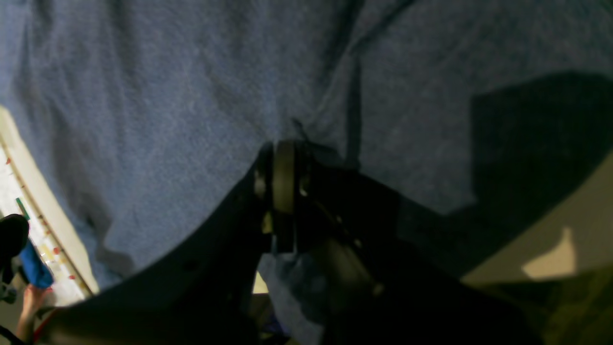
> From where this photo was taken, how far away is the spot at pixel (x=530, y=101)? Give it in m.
Maybe 0.080 m.
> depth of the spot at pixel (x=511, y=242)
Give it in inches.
The spot at pixel (x=511, y=242) sits about 3.8 in away.
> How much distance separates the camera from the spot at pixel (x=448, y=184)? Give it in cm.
The spot at pixel (x=448, y=184) sits about 9.8 cm away.
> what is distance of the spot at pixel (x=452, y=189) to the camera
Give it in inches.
3.8 in.
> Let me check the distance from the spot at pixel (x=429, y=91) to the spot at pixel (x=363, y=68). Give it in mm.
The distance is about 25 mm.
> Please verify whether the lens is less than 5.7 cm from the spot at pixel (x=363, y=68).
nope
